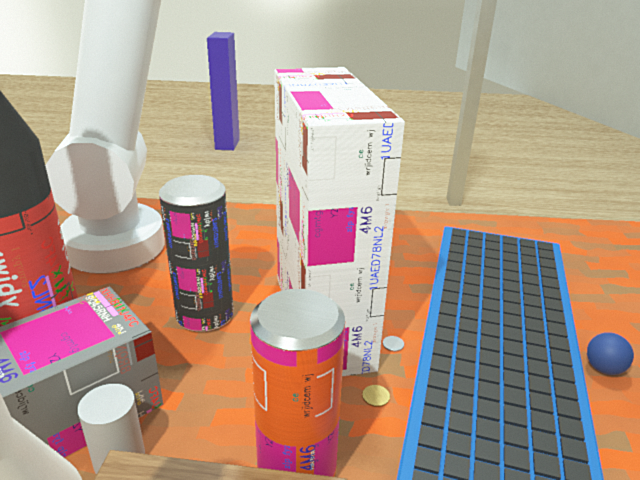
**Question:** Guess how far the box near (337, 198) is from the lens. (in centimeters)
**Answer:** Looks like 36.1 centimeters.

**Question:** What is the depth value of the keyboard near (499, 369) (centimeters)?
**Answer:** Looks like 43.4 centimeters.

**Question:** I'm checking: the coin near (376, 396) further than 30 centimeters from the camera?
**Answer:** yep

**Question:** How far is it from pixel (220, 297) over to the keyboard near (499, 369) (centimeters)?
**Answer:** About 24.0 centimeters, straight-line.

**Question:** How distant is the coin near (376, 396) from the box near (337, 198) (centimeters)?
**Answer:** About 16.6 centimeters apart.

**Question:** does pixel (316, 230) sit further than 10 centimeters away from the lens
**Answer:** yep

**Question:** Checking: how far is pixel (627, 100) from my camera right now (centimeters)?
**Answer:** Its depth is about 368.5 centimeters.

